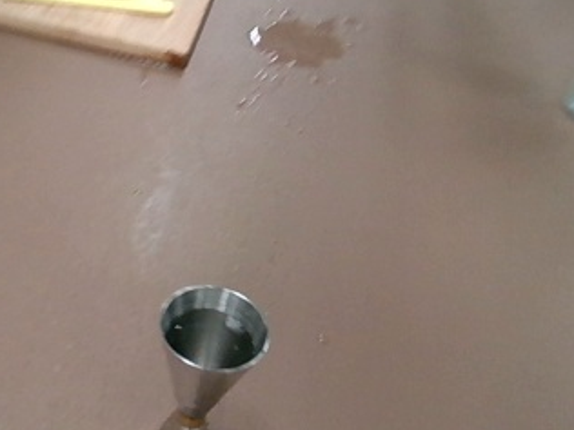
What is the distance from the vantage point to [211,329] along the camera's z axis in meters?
0.318

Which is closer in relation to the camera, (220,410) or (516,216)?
(220,410)

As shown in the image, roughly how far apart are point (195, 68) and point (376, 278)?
299 mm

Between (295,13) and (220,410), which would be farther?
(295,13)

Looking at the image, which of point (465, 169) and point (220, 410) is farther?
point (465, 169)

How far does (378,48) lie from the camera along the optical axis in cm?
82.5

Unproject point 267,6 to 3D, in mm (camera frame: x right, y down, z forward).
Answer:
(-25, -250, 844)

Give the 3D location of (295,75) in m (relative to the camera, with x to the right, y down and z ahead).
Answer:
(0.006, -0.143, 0.728)

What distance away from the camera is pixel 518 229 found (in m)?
0.617

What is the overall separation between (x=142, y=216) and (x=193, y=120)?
5.63 inches

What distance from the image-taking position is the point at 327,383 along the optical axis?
44.0 centimetres

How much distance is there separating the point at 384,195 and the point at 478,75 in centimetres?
29.7

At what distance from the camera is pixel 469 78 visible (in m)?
0.819

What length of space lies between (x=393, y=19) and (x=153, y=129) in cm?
42.8

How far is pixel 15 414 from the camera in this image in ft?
1.195

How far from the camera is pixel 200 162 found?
1.894ft

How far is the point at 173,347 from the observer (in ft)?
1.008

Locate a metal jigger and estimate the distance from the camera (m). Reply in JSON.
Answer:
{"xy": [206, 392], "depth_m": 0.305}
